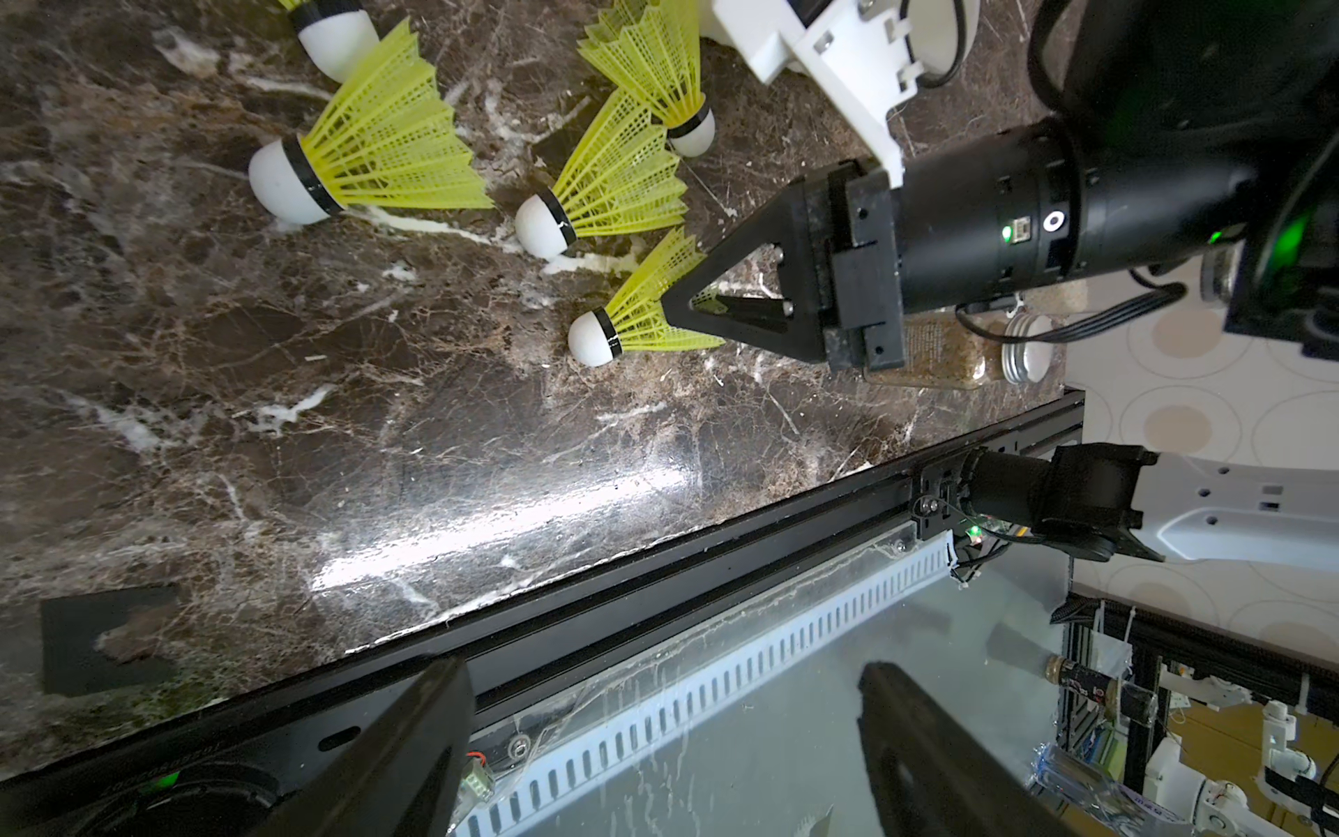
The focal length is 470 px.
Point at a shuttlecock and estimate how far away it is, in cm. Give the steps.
Pixel: (383, 152)
Opposite edges: (256, 196), (452, 111)
Size in the image = sqrt((452 - 256)^2 + (196 - 111)^2) = 214 px
Actual size: about 7.9 cm
Distance from the camera = focal length * actual size / size in the image = 470 * 7.9 / 214 = 17.4 cm
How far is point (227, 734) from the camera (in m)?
0.194
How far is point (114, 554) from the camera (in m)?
0.173
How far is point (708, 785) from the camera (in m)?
0.339
